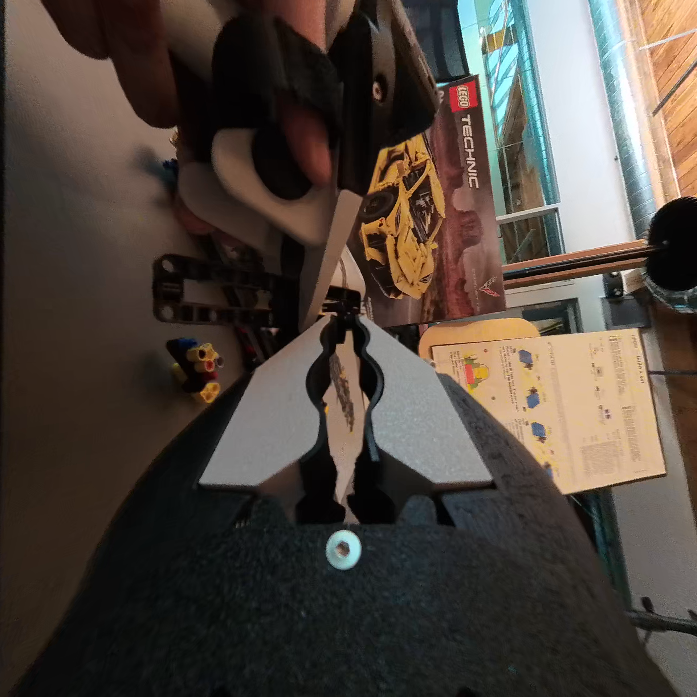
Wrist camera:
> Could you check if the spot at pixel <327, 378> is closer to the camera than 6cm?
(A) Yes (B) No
(B) No
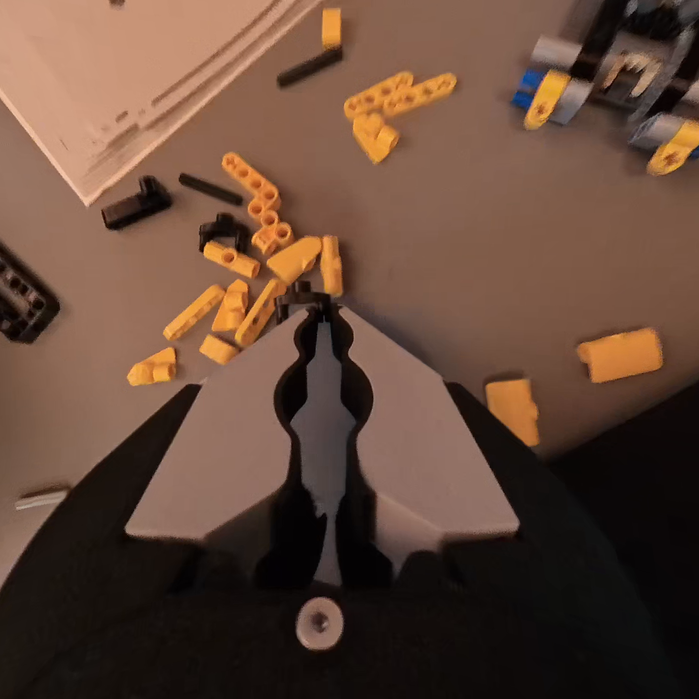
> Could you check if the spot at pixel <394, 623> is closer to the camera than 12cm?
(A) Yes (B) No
(A) Yes
